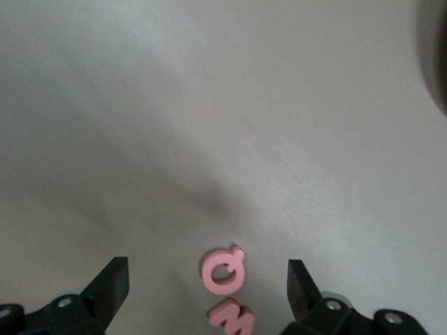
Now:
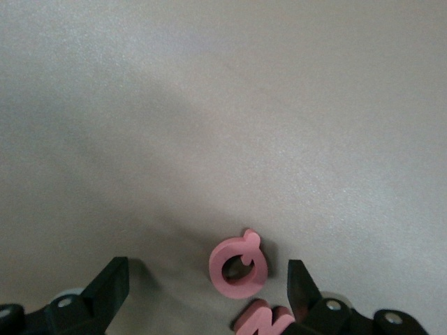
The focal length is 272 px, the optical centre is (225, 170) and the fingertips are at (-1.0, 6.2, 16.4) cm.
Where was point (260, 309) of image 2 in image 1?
[231, 305]
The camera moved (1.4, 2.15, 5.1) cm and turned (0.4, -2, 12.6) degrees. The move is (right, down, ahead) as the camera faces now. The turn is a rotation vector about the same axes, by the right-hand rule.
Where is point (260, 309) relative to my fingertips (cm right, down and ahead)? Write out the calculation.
Match in image 1: (231, 305)
Lens distortion: small
Corrected for the turn = (231, 305) rotated by (-0.4, 2, -12.6) degrees = (270, 302)
Parallax in x = 270 − 260 = 10 px
Pixels from centre = 270 − 225 = 45 px
Depth = (focal length × move right − pixels from centre × move ahead) ÷ parallax = (272 × 1.4 − 45 × 5.1) ÷ 10 = (380.8 − 229.5) ÷ 10 = 151.3 ÷ 10 = 15.1 cm
Right of the camera = (x − centre x) × depth ÷ focal length = (260 − 225) × 15.1 ÷ 272 = 1.9 cm
Down from the camera = (y − centre y) × depth ÷ focal length = (309 − 170) × 15.1 ÷ 272 = 7.7 cm
Offset = (right, down, depth) − fingertips = (1.9, 7.7, 15.1) − (-1.0, 6.2, 16.4) = (2.9, 1.5, -1.3) cm
Between the fingers? maybe
